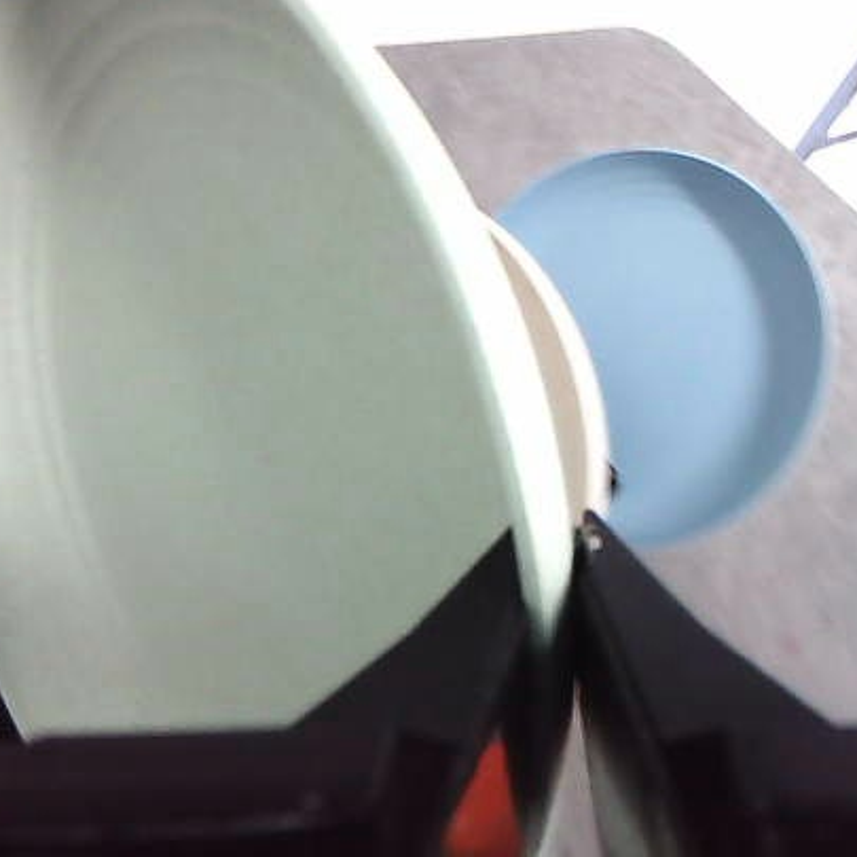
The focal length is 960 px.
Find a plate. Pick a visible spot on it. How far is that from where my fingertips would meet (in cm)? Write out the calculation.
Where the fingertips would meet: at (556, 544), depth ~ 13.3 cm
Plate: at (690, 284), depth ~ 47.5 cm
Ahead = object depth - fingertip depth = 47.5 - 13.3 = 34.2 cm
Right of the fingertips ~ 6.6 cm
Down from the fingertips ~ -6.0 cm
Total distance = sqrt(ahead**2 + right**2 + down**2) = sqrt(34.2**2 + 6.6**2 + (-6.0)**2) = 35.3 cm
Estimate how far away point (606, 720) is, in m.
0.096
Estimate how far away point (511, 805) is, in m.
0.100
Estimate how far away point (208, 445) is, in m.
0.193
